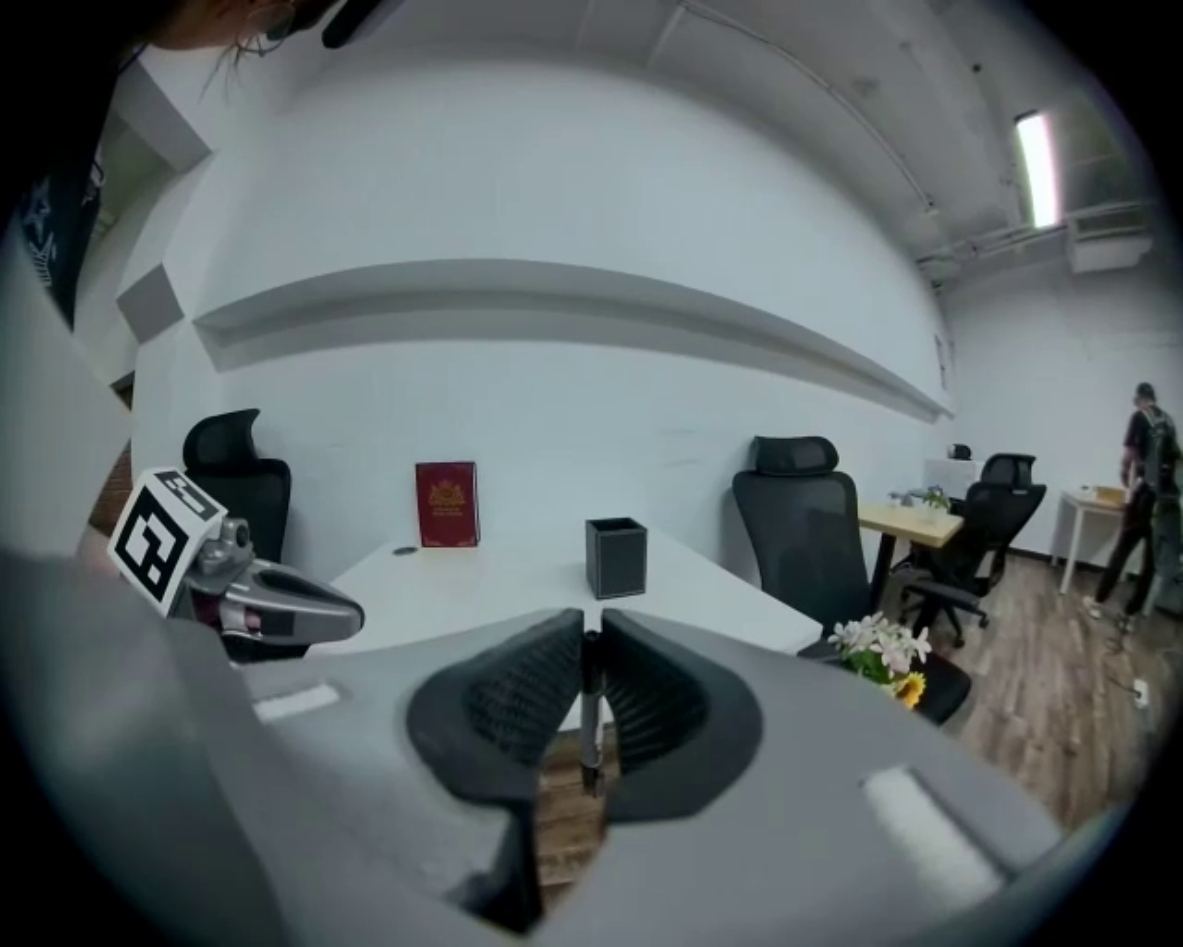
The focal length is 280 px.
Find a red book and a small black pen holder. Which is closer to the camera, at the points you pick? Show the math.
Red book: at (446, 489), depth: about 66.3 cm
Small black pen holder: at (618, 544), depth: about 42.8 cm
Comparison: 42.8 < 66.3
Answer: small black pen holder
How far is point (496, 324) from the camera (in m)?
0.72
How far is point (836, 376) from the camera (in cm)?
113.1
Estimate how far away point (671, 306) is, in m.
0.82
